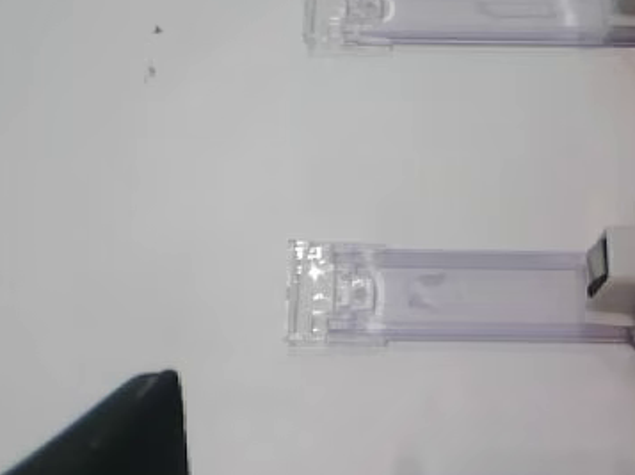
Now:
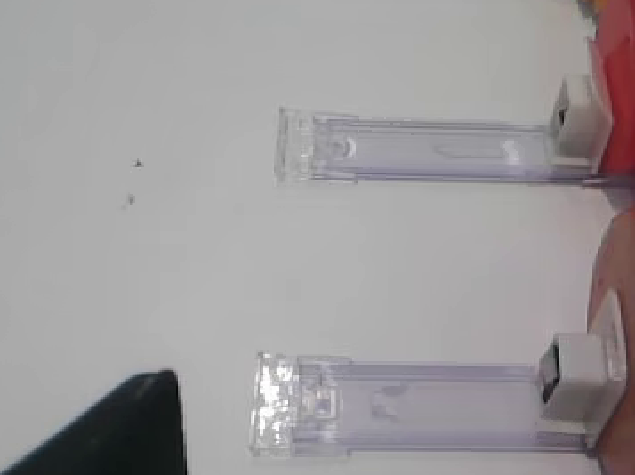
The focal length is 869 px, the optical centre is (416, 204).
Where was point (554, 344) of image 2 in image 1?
[602, 238]
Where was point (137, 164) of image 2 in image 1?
[156, 29]
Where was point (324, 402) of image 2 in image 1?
[359, 292]
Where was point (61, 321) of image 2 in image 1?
[87, 204]
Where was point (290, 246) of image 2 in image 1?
[322, 122]
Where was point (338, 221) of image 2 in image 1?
[373, 94]
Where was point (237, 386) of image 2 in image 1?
[269, 276]
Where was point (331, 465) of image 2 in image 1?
[368, 355]
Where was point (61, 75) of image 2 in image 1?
out of view
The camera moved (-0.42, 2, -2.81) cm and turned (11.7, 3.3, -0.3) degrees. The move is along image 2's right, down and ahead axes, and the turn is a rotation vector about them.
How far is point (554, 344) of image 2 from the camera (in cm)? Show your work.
Match in image 1: (602, 238)
Lens distortion: small
Corrected for the turn = (602, 238) rotated by (-11.7, -3.3, 0.3) degrees = (554, 419)
Parallax in y = 419 - 344 = 75 px
Pixels from centre = 419 - 204 = 215 px
Depth = (focal length * move down - pixels from centre * move ahead) / parallax = (869 * 2 - 215 * (-2.81)) / 75 = (1738 - (-604.15)) / 75 = 2342.15 / 75 = 31.2 cm
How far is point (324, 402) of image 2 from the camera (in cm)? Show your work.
Match in image 1: (359, 292)
Lens distortion: small
Corrected for the turn = (359, 292) rotated by (-11.7, -3.3, 0.3) degrees = (304, 478)
Parallax in y = 478 - 402 = 76 px
Pixels from centre = 478 - 204 = 274 px
Depth = (focal length * move down - pixels from centre * move ahead) / parallax = (869 * 2 - 274 * (-2.81)) / 76 = (1738 - (-769.94)) / 76 = 2507.94 / 76 = 33.0 cm
